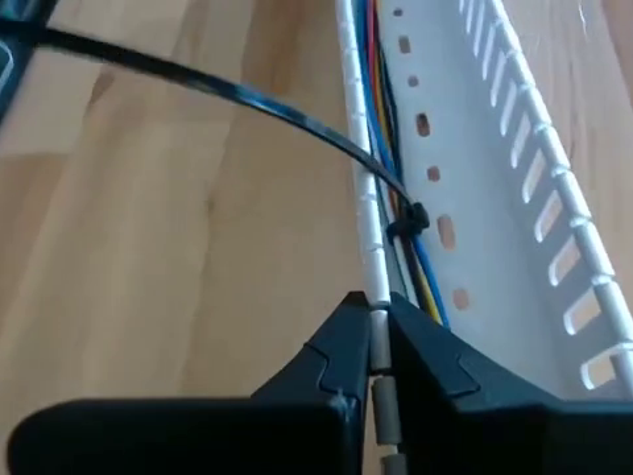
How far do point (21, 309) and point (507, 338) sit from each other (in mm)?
196

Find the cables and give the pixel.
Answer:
(404, 269)

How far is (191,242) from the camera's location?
18.5 centimetres

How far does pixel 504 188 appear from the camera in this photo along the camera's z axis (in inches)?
6.16

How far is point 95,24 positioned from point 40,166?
0.342 ft

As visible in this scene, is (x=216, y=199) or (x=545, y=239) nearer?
(x=545, y=239)

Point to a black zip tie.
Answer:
[410, 221]

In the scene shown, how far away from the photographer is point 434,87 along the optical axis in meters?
0.18

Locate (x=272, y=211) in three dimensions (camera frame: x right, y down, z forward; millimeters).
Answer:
(-18, -11, 183)

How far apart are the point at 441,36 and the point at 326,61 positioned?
2.21 inches

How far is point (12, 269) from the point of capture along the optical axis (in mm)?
199

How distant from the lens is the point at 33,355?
17.8cm

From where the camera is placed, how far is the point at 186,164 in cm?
20.4

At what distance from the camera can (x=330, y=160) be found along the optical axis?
18.8 centimetres

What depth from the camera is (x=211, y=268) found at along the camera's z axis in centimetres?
17.8

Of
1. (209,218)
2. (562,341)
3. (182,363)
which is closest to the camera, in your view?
(562,341)

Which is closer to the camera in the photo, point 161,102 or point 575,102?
point 575,102

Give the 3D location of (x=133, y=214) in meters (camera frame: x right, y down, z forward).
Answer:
(-0.083, -0.010, 0.198)

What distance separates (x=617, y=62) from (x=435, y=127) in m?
0.09
